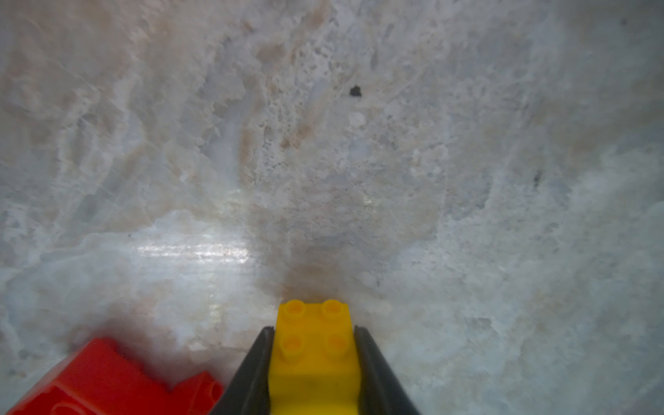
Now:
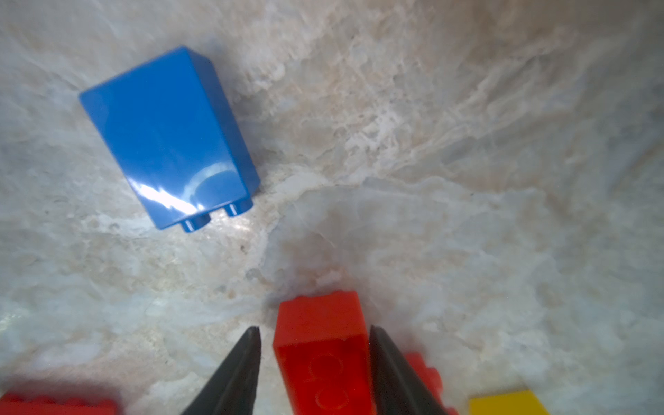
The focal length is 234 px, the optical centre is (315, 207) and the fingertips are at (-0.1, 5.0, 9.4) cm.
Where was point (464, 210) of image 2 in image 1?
[135, 249]
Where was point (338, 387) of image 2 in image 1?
out of view
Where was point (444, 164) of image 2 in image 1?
[87, 222]
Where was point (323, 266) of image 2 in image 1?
[69, 330]
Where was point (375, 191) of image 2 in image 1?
[55, 262]
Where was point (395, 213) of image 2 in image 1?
[85, 272]
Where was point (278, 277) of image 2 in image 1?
[44, 350]
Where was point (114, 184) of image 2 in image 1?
out of view
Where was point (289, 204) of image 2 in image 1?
[4, 296]
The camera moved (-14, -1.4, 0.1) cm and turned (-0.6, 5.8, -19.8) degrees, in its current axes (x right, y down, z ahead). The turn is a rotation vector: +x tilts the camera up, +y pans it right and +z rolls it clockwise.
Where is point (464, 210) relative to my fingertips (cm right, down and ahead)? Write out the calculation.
Same point in image 1: (135, 249)
Lens distortion: small
Without the rotation = (135, 249) rotated by (0.6, -5.8, 19.8) degrees = (91, 177)
Disparity in x = 91 − 464 = -373 px
Pixels from centre = 91 − 315 = -224 px
Depth = (focal length × move right − pixels from centre × move ahead) / disparity = (234 × (-14) − (-224) × 0.1) / (-373) = (-3276 − (-22.4)) / (-373) = -3253.6 / (-373) = 8.7 cm
Right of the camera = (x − centre x) × depth / focal length = (464 − 315) × 8.7 / 234 = 5.5 cm
Down from the camera = (y − centre y) × depth / focal length = (210 − 207) × 8.7 / 234 = 0.1 cm
Offset = (right, down, depth) − fingertips = (5.5, 0.1, 8.7) − (-0.1, 5.0, 9.4) = (5.6, -4.9, -0.7) cm
Would the fingertips close on that exact spot? no
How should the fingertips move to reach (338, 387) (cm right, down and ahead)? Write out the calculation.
Same point in image 1: out of view, so can't triangulate
Depth by eye ≈ 8.2 cm
Right of the camera ≈ 0.8 cm
Down from the camera ≈ 6.0 cm
Offset = (right, down, depth) − fingertips = (0.8, 6.0, 8.2) − (-0.1, 5.0, 9.4) = (0.9, 1.0, -1.2) cm
Would the fingertips close on that exact spot? yes
